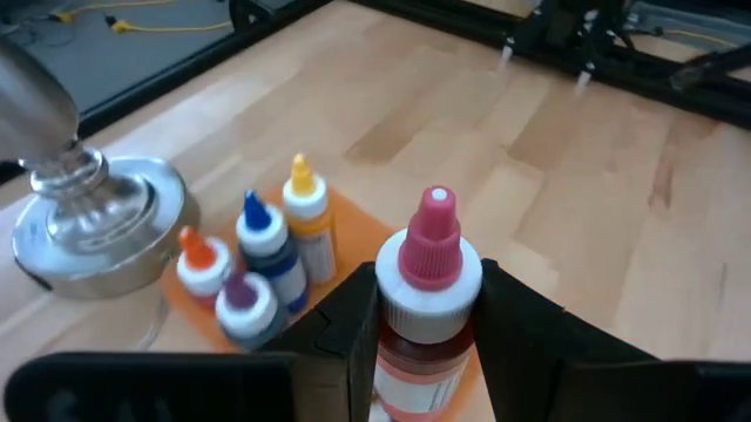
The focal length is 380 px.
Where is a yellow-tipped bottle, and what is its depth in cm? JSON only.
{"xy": [309, 211], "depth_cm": 23.5}
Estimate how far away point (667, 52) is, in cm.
58.6
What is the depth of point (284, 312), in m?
0.208
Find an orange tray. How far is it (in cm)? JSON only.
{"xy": [364, 233], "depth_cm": 34.1}
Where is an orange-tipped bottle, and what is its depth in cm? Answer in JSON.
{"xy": [207, 267], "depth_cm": 20.0}
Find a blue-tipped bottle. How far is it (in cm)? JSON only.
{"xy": [266, 244], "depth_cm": 21.8}
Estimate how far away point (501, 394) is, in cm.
6.6
